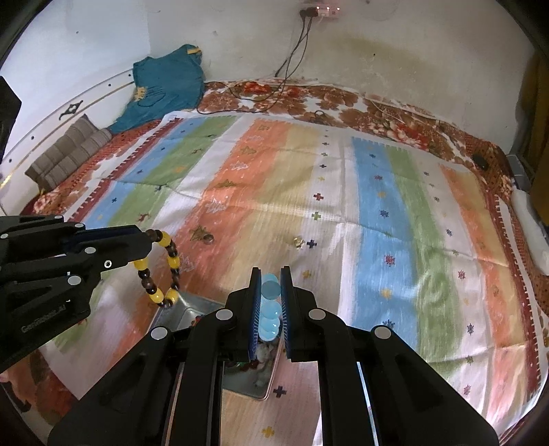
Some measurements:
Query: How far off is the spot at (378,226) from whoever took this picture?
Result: around 0.366 m
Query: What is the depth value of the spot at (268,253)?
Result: around 0.332 m
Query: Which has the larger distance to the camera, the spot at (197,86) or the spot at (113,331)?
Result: the spot at (197,86)
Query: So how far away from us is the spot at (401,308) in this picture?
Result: around 0.263 m
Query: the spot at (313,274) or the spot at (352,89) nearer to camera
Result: the spot at (313,274)
